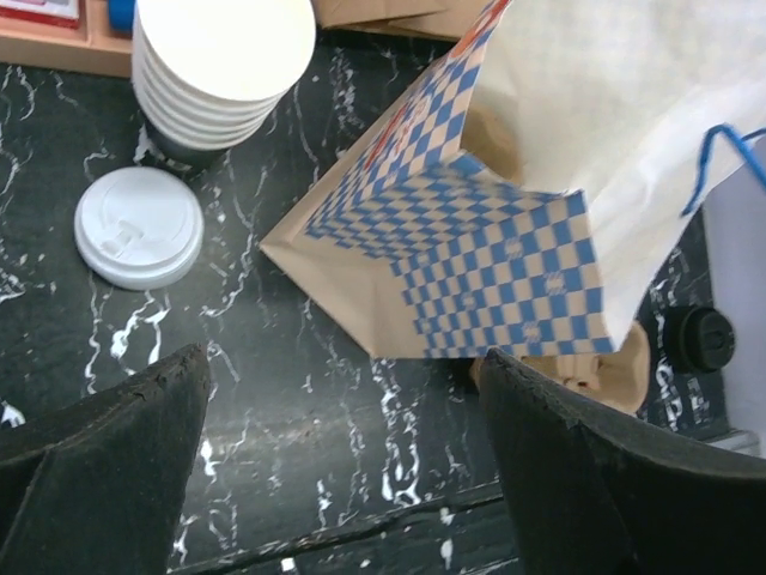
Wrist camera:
The round white lid near (139, 227) measures 8.8 centimetres across.
As for the round white lid near (139, 227) and the checkered paper bag near (481, 234), the farther away is the round white lid.
